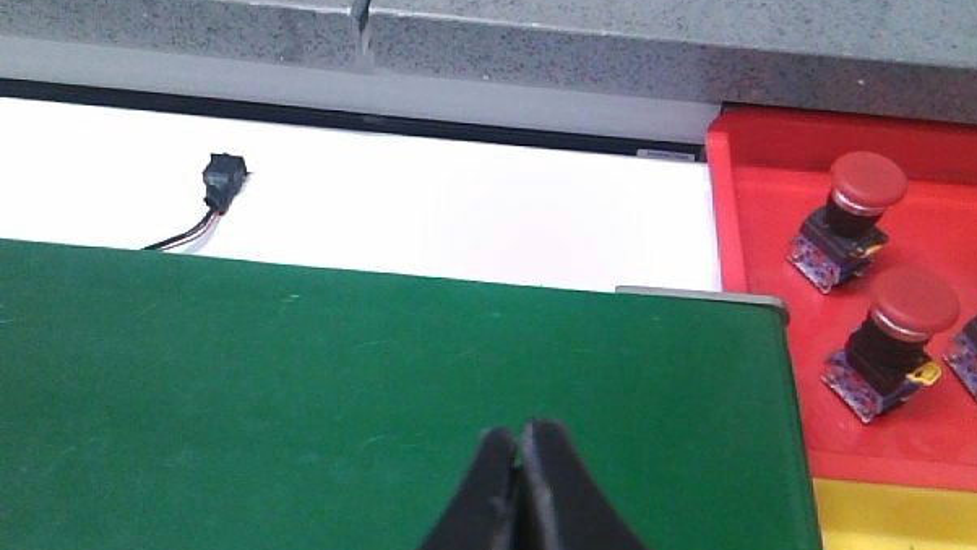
To be aimed dead at the yellow plastic tray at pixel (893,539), I should move in my camera view down.
The side offset from the fingertips to the yellow plastic tray works out to 16.6 cm right.
In the pointing direction, the distance still to close between the jaws and the yellow plastic tray is 20.1 cm.
